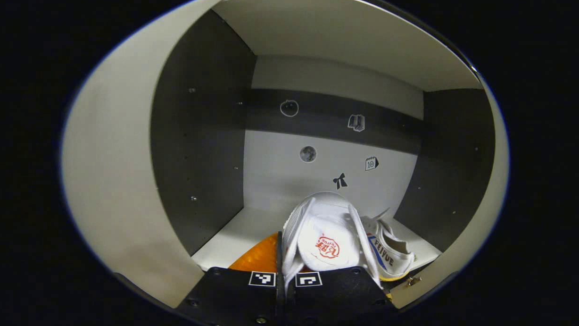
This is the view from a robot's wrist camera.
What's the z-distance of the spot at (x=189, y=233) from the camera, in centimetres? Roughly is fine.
15 cm
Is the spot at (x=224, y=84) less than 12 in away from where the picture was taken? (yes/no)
Yes
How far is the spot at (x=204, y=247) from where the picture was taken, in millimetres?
174 mm
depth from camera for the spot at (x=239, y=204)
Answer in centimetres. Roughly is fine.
36 cm
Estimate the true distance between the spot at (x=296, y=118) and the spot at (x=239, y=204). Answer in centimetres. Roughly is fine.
28 cm
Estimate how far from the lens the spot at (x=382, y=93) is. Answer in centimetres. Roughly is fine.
28 cm
